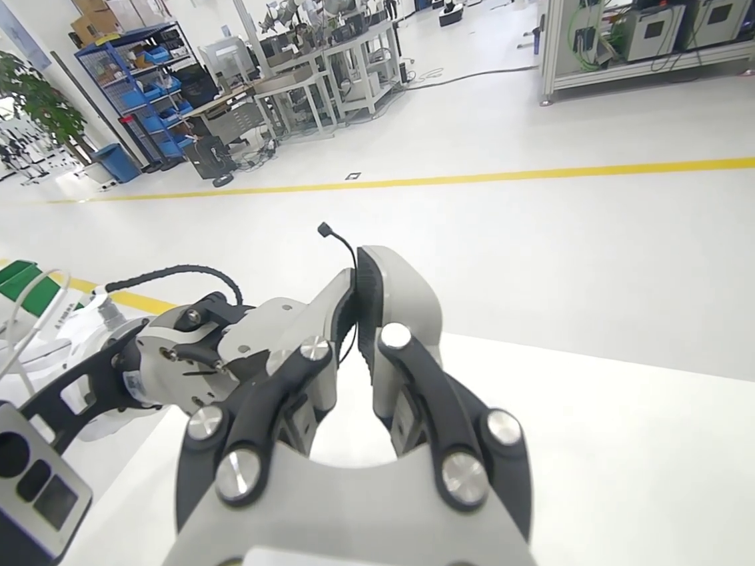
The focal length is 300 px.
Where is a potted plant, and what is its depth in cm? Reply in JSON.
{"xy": [18, 81], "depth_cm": 429.0}
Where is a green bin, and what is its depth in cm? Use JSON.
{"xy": [10, 281], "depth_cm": 189.4}
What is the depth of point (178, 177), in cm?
442.4
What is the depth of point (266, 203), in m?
2.794
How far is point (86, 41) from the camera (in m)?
4.106
